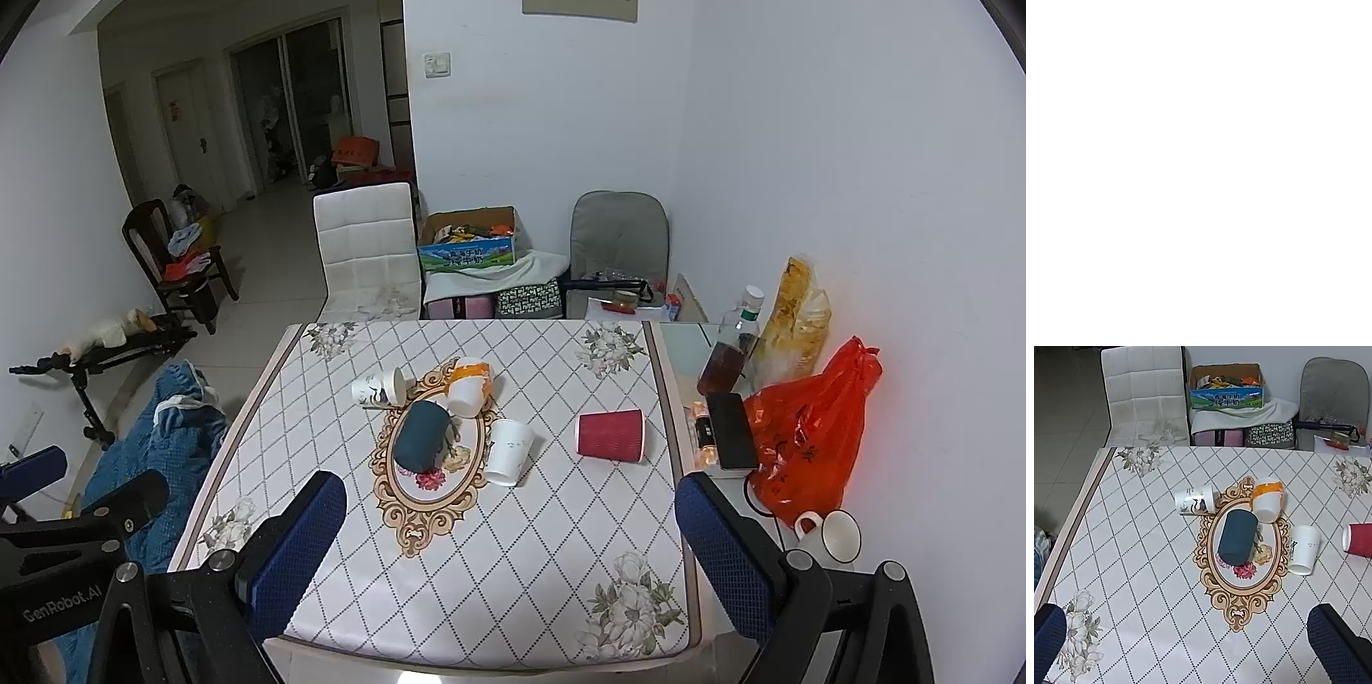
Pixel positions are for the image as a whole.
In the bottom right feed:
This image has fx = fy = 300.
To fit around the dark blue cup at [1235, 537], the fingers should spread 0.07 meters.
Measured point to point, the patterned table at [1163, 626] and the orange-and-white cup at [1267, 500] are 0.35 meters apart.
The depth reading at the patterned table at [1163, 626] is 0.55 meters.
